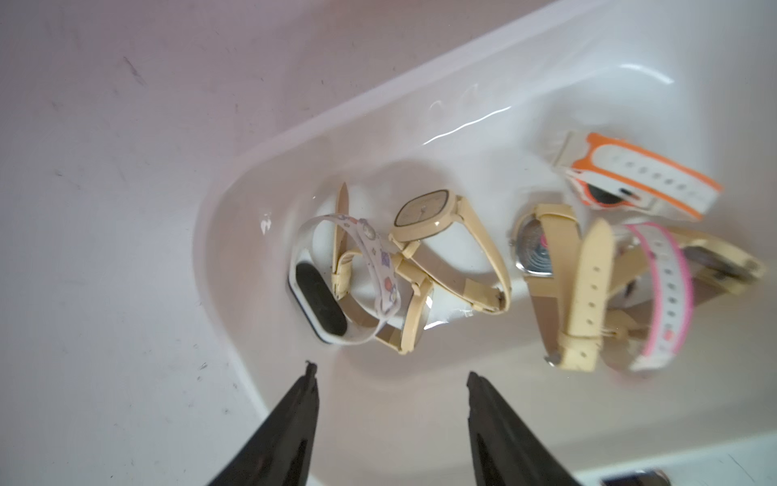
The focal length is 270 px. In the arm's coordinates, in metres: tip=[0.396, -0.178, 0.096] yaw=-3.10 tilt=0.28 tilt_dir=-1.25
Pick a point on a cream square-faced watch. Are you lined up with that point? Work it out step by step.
Cream square-faced watch: at (423, 214)
Spot straight below the gripper: (397, 318)
Error right in the image ≈ 0.013 m
Error up in the image ≈ 0.053 m
Image right, in the arm's axes = (cos(yaw), sin(yaw)) = (cos(-3.10), sin(-3.10)) = (-0.999, -0.042)
Image up, in the arm's axes = (-sin(yaw), cos(yaw)) = (0.042, -0.999)
Move = error right × image right + error up × image up = 0.013 × (-0.999, -0.042) + 0.053 × (0.042, -0.999) = (-0.011, -0.053) m
Target = tip + move = (0.396, -0.178) + (-0.011, -0.053) = (0.385, -0.231) m
Length of the move = √((-0.011)² + (-0.053)²) = 0.054 m
Lined up (within 0.02 m)? 0.054 ≥ 0.02, so no
